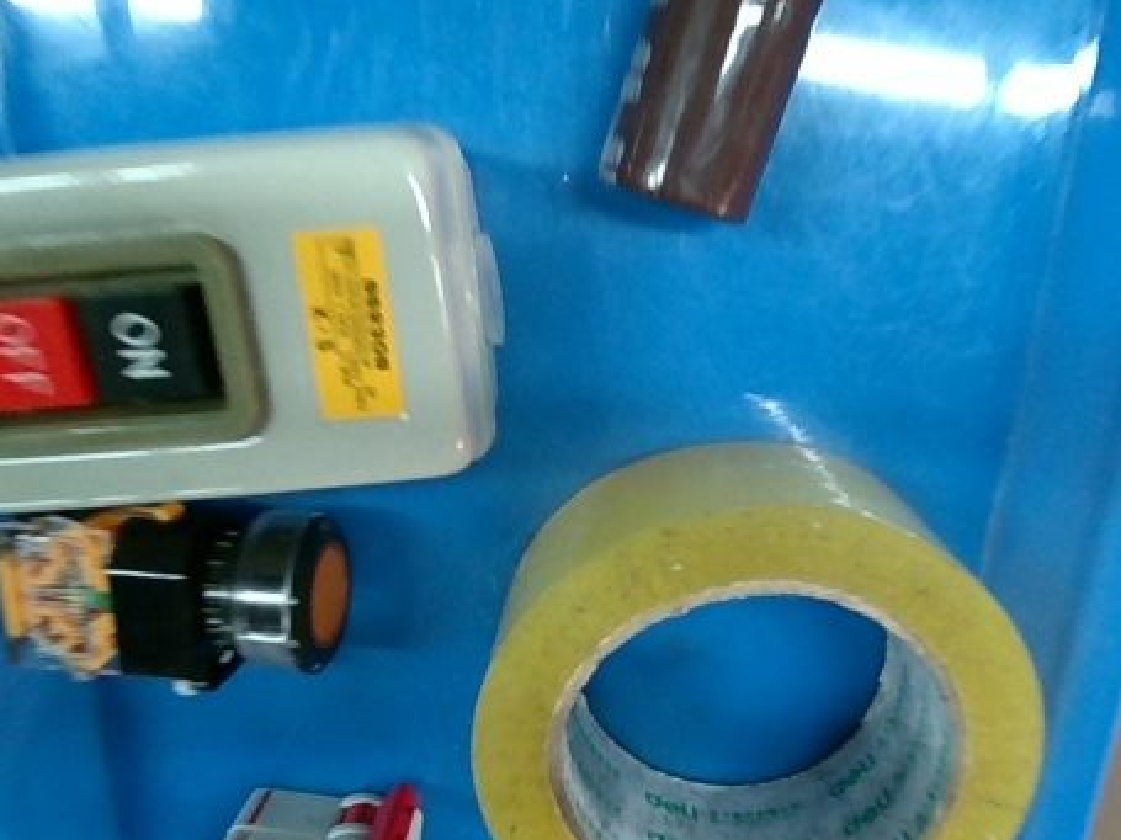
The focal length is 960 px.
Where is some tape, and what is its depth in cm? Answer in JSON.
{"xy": [764, 708], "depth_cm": 24.0}
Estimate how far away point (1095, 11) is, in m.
0.181
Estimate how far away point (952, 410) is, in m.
0.211
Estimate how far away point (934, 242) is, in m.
0.198
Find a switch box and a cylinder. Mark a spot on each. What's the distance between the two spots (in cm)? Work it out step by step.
Switch box: pixel (176, 314), depth: about 15.1 cm
Cylinder: pixel (713, 82), depth: about 16.6 cm
Offset in the image plane: about 9.8 cm
Depth offset = 16.6 - 15.1 = 1.5 cm
Distance = sqrt(offset in the image plane^2 + depth offset^2) = sqrt(9.8^2 + 1.5^2) = 9.9 cm
